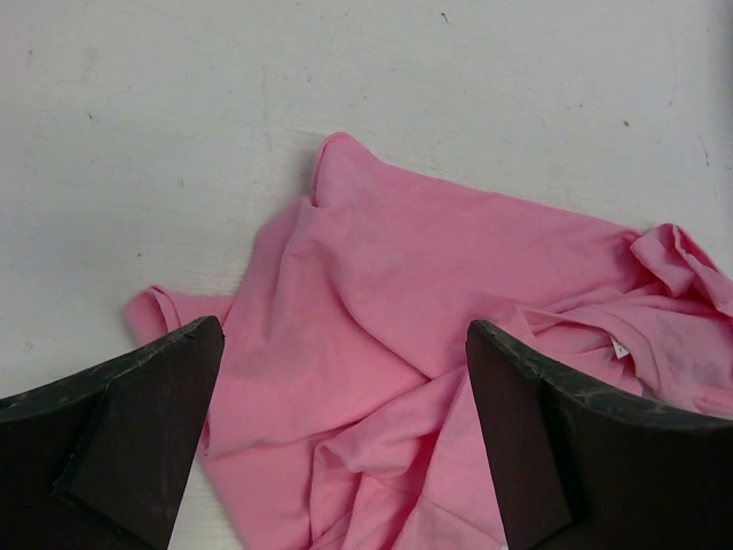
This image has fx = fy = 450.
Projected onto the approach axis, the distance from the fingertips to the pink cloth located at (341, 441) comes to 16 mm.
